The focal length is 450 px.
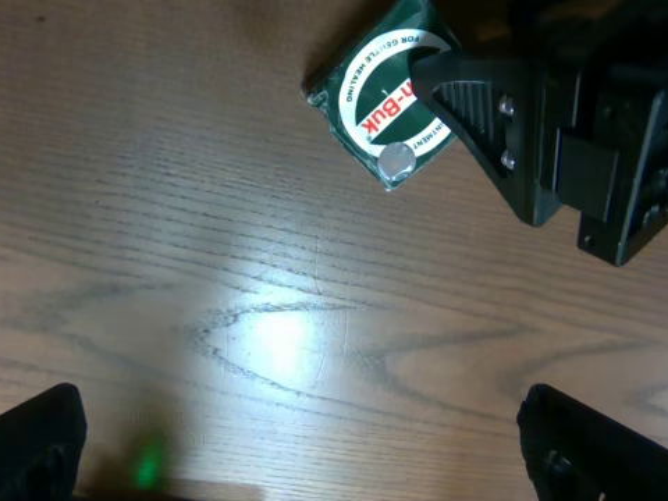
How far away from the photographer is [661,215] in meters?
0.14

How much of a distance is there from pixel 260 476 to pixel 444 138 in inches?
10.60

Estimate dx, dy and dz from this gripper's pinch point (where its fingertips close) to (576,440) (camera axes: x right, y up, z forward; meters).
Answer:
(0.049, 0.002, -0.016)

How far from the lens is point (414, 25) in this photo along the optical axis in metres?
0.19

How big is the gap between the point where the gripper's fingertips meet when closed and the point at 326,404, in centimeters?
22.0

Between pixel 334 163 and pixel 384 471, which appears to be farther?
pixel 384 471

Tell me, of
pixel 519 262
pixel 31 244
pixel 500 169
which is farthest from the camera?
pixel 519 262

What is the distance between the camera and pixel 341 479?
337 millimetres

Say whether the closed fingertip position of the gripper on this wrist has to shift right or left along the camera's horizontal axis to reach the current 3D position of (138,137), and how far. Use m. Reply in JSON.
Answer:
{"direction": "left", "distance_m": 0.089}

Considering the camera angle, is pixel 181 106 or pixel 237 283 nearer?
pixel 181 106

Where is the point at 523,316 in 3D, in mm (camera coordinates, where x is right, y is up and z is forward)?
(117, -41, 289)

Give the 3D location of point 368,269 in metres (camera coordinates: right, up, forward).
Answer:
(0.019, -0.011, 0.263)

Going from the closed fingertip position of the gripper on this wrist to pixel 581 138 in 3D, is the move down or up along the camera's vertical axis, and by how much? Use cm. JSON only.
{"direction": "up", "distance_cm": 6.4}

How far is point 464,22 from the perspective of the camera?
0.21m

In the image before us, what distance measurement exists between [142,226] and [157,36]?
96 millimetres

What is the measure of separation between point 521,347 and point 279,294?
0.16 meters

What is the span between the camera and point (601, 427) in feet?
0.25

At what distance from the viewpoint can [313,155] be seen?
0.23 m

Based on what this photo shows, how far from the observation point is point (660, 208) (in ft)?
0.45

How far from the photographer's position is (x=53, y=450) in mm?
80

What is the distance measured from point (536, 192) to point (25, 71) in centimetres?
22.5

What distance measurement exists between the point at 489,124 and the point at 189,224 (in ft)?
0.51

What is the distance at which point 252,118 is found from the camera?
0.724ft

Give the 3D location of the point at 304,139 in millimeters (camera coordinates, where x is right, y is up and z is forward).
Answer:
(-15, 56, 228)

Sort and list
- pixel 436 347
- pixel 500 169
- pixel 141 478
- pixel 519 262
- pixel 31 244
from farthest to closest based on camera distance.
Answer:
pixel 141 478
pixel 436 347
pixel 519 262
pixel 31 244
pixel 500 169

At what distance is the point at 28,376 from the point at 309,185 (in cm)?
21.7

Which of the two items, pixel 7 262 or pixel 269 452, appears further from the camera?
pixel 269 452
